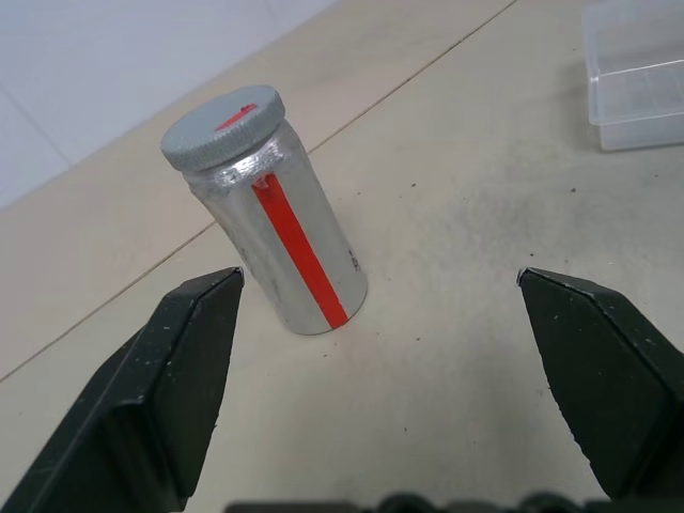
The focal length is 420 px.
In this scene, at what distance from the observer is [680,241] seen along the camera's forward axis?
168mm

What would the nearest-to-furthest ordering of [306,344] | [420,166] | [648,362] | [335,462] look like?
[648,362] < [335,462] < [306,344] < [420,166]

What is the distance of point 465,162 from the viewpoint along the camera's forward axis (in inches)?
10.09

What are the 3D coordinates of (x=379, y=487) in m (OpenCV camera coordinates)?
(0.013, 0.077, 0.139)

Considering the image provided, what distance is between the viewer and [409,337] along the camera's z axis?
0.592 feet

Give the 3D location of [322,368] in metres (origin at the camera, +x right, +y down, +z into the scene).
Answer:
(-0.009, 0.048, 0.184)

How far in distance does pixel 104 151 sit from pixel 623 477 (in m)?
0.64

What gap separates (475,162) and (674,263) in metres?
0.12

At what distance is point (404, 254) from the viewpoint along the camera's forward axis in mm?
218

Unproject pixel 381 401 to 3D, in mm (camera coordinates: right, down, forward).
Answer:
(15, 55, 162)

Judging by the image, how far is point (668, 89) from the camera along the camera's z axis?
23.7 centimetres

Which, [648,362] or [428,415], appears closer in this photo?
[648,362]

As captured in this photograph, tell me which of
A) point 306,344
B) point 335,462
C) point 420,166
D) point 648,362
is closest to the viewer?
point 648,362

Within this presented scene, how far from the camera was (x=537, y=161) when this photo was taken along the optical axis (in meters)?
0.23

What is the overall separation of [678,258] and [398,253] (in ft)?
0.39

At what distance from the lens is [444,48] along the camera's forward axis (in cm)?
39.8

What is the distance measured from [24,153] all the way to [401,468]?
605mm

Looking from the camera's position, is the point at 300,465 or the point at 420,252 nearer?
the point at 300,465

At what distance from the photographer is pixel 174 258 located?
289 millimetres

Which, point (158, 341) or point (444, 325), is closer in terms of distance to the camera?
point (158, 341)

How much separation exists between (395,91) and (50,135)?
17.80 inches

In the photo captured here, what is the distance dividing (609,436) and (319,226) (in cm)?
11.8

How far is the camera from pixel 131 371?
0.06 meters
